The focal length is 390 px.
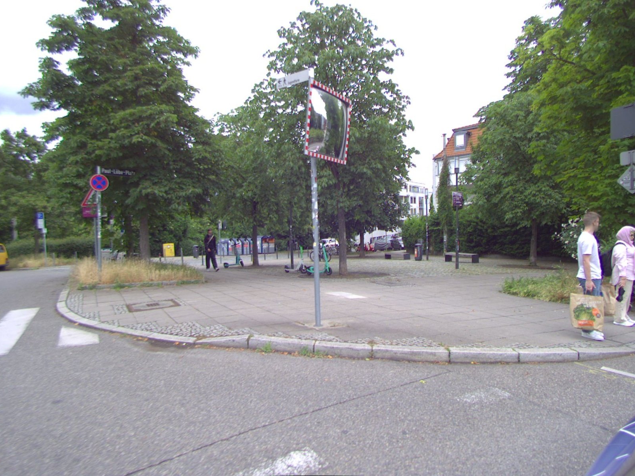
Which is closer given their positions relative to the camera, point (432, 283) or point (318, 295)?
point (318, 295)

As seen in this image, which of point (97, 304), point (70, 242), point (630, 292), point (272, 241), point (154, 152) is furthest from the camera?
point (272, 241)

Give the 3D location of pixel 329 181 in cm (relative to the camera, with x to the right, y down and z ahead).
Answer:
(35, -165, 1186)

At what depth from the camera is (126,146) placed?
11.0m

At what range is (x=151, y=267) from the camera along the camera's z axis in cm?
1128

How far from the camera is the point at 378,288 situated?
31.3 ft

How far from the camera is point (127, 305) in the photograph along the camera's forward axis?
25.0 ft

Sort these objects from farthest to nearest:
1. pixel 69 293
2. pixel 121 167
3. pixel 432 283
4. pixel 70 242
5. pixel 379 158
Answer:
pixel 70 242 → pixel 379 158 → pixel 121 167 → pixel 432 283 → pixel 69 293

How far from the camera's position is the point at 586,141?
9.48m

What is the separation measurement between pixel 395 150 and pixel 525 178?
908cm

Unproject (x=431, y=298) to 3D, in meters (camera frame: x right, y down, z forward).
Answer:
(2.39, 1.21, 8.30)

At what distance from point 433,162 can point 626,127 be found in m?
41.8

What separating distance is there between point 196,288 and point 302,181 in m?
4.82

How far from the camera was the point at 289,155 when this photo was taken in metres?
10.5

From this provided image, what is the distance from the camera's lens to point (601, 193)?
9.19 m

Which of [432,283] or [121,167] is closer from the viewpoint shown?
[432,283]

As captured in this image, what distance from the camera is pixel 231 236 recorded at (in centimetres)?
4462

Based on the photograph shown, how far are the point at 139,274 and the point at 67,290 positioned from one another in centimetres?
171

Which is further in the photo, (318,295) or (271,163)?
(271,163)

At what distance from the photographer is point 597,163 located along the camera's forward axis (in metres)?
9.22

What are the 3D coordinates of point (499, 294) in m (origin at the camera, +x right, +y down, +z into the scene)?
(4.17, 1.26, 9.07)

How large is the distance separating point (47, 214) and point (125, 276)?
23370 mm

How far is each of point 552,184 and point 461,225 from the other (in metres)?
9.69
